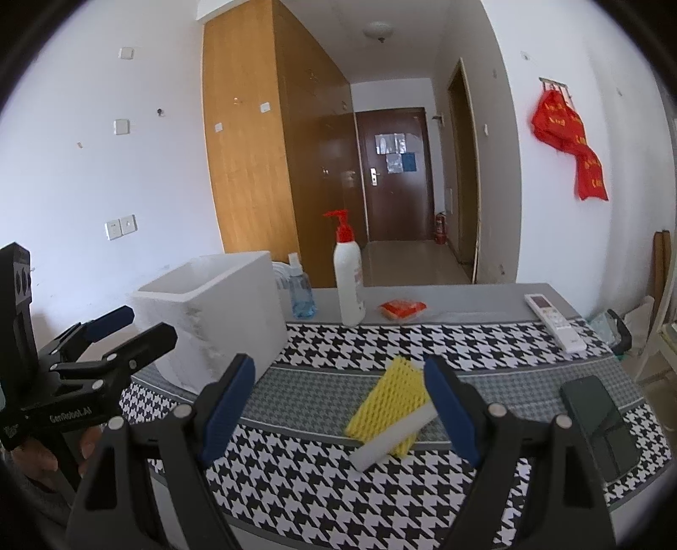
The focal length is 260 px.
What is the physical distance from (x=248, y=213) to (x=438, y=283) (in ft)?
5.775

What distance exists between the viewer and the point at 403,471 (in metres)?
0.197

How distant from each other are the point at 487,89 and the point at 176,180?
6.495 feet

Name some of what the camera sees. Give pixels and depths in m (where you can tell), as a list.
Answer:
- white remote [554,322]: 0.324 m
- yellow foam mesh sleeve [387,398]
- houndstooth table cloth [322,487]: 0.192 m
- white foam strip [394,438]: 0.217 m
- dark phone [601,423]
- blue spray bottle [301,294]: 0.489 m

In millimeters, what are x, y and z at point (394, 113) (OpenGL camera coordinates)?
(807, 2522, -3071)

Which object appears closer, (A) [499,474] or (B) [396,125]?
(A) [499,474]

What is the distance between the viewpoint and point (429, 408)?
0.240m

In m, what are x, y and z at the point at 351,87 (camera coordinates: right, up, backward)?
(0.189, 2.995, -3.015)

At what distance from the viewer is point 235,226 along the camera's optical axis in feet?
5.219

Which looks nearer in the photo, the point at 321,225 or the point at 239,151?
the point at 239,151

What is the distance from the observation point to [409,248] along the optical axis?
341.6cm

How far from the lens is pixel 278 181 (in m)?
1.402

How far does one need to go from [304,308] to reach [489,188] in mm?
1672

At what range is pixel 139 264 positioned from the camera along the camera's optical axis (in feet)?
3.336

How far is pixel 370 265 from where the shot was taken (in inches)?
117.22

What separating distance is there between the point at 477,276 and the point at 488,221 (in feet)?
1.894

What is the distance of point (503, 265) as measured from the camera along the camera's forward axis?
137.5 cm

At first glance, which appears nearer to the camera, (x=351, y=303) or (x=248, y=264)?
(x=248, y=264)
